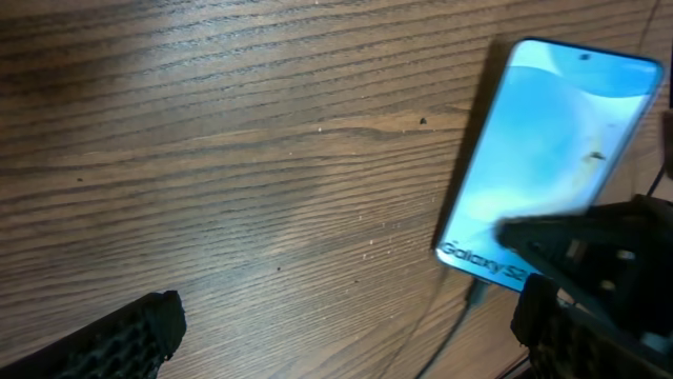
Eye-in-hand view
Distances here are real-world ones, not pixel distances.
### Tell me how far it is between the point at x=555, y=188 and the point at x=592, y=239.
3.5 cm

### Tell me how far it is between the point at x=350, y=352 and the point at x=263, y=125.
18.7 cm

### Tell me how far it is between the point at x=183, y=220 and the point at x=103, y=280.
4.4 cm

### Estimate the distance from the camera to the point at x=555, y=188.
21.0 cm

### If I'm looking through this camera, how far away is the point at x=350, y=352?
25.9 cm

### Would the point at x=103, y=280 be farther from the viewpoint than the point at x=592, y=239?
No

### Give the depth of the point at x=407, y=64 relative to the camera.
18.5 cm

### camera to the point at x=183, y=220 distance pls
16.2 cm

